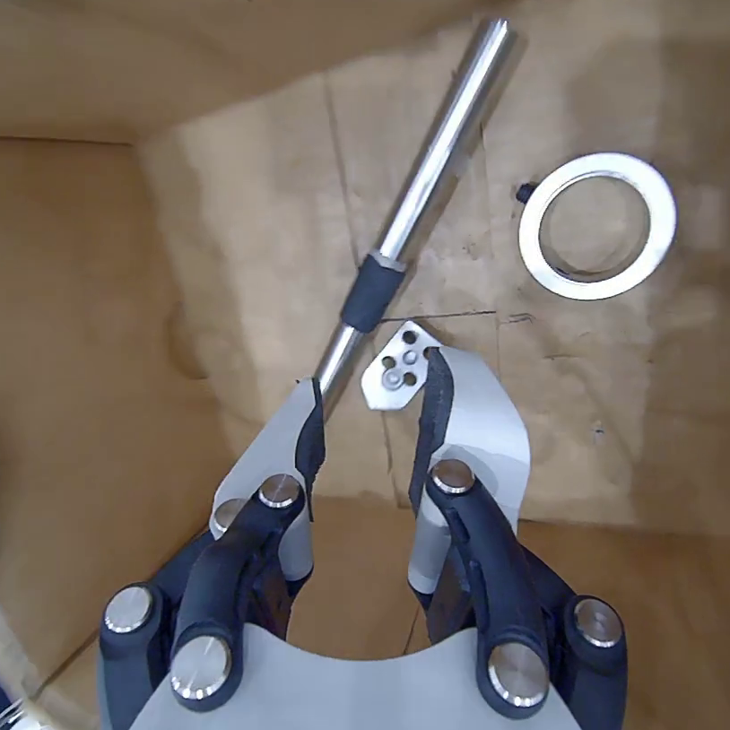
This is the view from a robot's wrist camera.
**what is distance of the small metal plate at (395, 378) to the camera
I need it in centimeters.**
Approx. 20.5 cm

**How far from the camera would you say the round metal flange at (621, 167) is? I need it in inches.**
Approx. 5.6 in

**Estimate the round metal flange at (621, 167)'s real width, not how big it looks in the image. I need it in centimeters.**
Approx. 5.4 cm

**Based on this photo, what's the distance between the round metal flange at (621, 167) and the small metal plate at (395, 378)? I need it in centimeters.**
Approx. 12.4 cm

